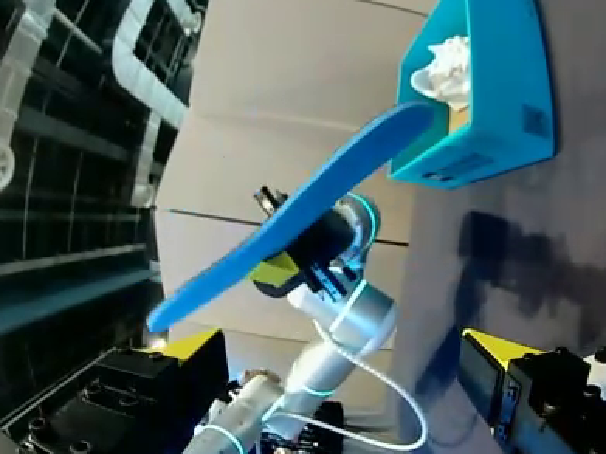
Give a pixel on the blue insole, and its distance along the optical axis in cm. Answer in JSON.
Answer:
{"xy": [292, 217], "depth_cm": 19.2}

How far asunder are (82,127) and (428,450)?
210.29 inches

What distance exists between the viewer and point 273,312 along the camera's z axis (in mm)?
1902

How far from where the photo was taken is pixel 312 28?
164.5 centimetres

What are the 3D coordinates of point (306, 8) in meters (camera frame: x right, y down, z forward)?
(-0.020, -1.271, 1.601)

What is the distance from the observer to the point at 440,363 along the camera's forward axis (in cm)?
58.4

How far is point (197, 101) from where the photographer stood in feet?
5.93

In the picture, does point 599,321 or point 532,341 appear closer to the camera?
point 599,321

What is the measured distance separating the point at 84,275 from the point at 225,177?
4563 mm

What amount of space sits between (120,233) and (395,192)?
5375 mm

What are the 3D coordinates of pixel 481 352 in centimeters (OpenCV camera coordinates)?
(5.4, 4.0, 8.5)

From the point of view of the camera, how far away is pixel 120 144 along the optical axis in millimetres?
4936

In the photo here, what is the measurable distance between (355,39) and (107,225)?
5.18 metres

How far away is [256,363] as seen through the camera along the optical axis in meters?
1.95

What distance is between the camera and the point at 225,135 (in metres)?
1.80

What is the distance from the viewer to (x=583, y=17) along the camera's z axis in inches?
9.36

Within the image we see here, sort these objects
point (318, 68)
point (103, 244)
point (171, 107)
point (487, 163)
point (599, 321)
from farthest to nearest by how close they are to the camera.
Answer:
1. point (171, 107)
2. point (103, 244)
3. point (318, 68)
4. point (487, 163)
5. point (599, 321)

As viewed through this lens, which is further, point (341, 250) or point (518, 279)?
point (518, 279)
